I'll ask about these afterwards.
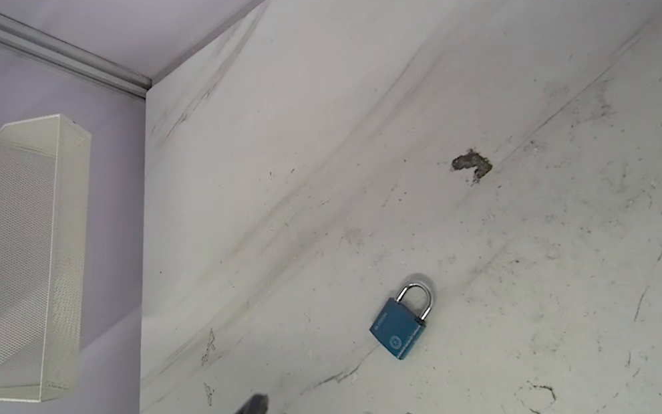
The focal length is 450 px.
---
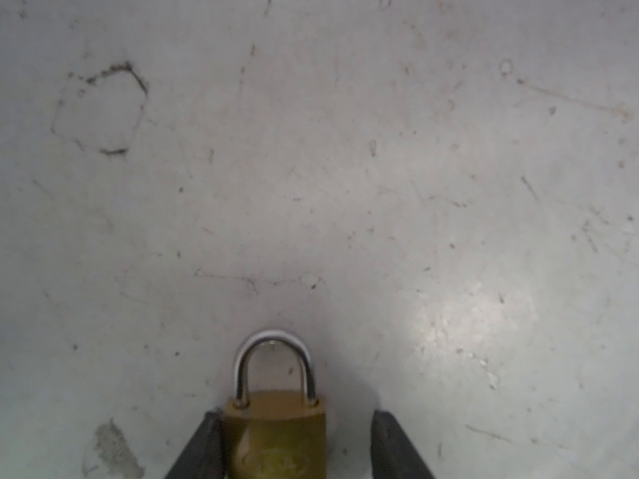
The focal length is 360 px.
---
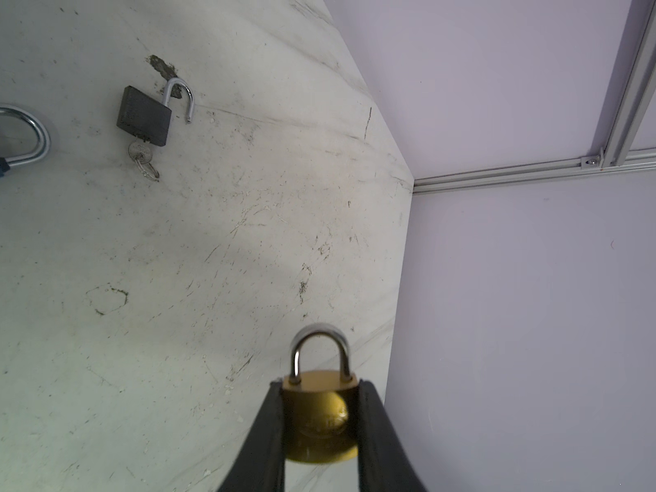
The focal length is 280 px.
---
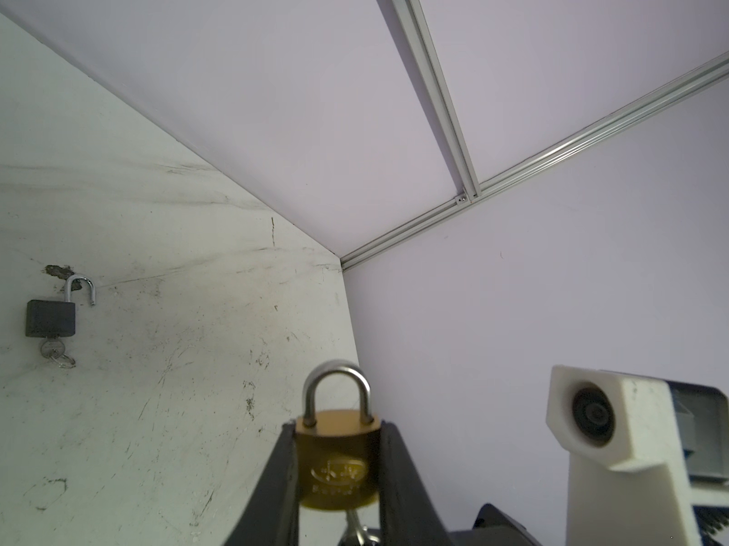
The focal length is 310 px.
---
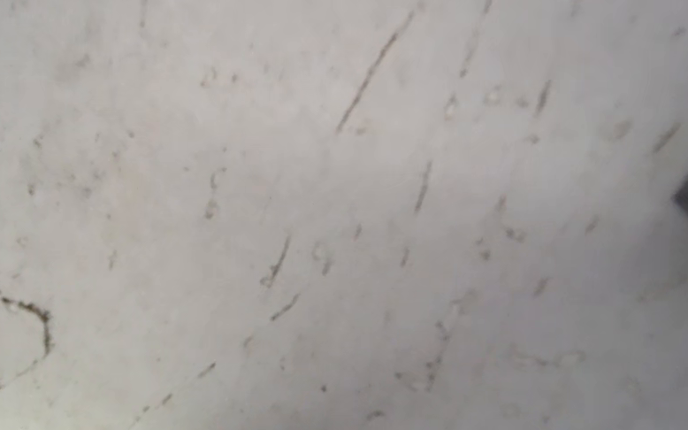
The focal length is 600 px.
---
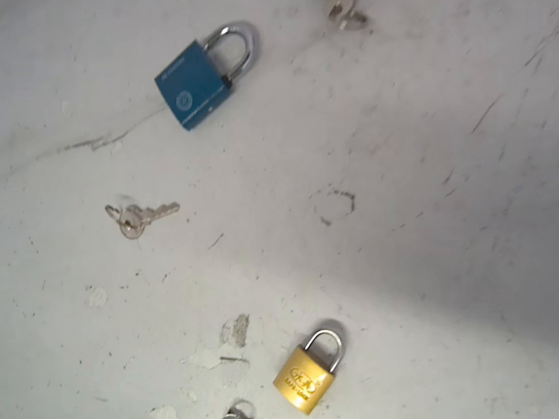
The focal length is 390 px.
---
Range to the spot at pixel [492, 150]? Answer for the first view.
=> 39.0cm
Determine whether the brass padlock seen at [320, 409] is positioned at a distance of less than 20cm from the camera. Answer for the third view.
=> Yep
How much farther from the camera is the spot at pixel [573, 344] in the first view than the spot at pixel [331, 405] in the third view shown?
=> 25.3cm
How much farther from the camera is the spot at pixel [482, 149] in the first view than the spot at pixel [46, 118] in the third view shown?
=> 22.8cm
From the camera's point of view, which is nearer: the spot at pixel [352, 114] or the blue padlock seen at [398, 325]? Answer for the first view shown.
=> The blue padlock seen at [398, 325]
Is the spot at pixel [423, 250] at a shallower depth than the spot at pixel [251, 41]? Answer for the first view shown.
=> Yep
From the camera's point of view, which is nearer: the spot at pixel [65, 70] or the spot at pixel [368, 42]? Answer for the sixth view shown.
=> The spot at pixel [368, 42]
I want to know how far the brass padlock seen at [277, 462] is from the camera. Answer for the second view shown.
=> 8.8cm
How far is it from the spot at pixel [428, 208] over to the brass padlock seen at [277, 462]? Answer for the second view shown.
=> 6.7cm
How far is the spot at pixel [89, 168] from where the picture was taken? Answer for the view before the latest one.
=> 10.9cm
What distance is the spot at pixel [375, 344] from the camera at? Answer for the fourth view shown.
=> 81.6cm
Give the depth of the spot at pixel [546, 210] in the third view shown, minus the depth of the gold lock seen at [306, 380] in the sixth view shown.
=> 42.1cm
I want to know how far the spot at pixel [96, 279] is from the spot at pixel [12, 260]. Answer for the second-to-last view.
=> 1.9cm
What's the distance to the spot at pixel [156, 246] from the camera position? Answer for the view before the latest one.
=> 10.6cm
